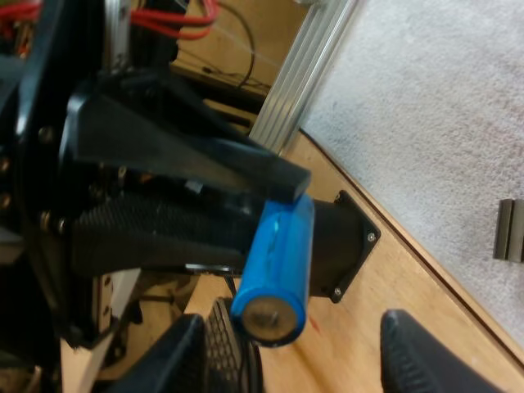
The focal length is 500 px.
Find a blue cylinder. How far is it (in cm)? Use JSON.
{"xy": [270, 302], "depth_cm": 11.6}
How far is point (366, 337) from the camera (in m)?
0.471
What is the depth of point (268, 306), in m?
0.117
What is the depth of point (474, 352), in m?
0.374
